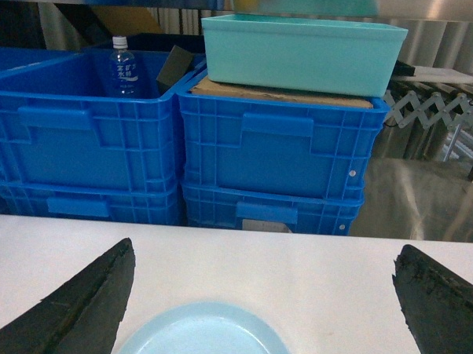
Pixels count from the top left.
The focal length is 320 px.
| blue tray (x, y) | (202, 333) |
